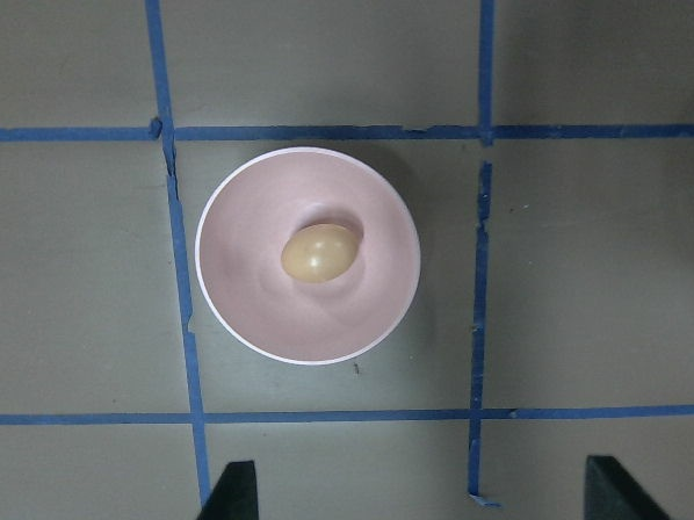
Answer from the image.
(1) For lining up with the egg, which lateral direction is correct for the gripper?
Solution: Left
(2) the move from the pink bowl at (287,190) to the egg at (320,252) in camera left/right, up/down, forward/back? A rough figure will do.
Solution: 0.03 m right / 0.05 m down / 0.01 m back
